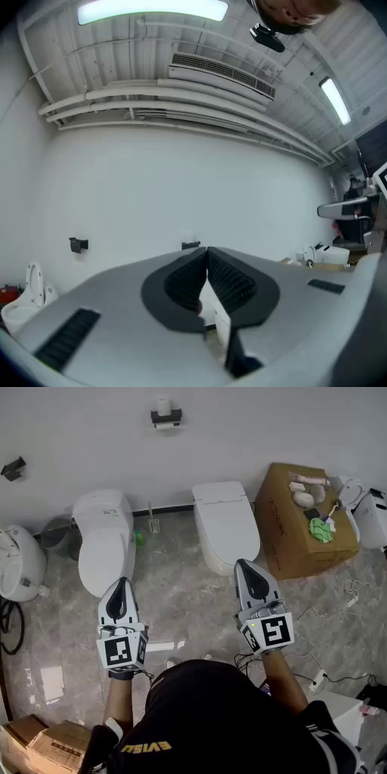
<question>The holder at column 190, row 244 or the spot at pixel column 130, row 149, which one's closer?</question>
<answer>holder at column 190, row 244</answer>
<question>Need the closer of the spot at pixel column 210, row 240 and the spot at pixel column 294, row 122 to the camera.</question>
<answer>spot at pixel column 210, row 240</answer>
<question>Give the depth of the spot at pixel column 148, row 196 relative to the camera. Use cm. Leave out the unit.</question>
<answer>109.6</answer>
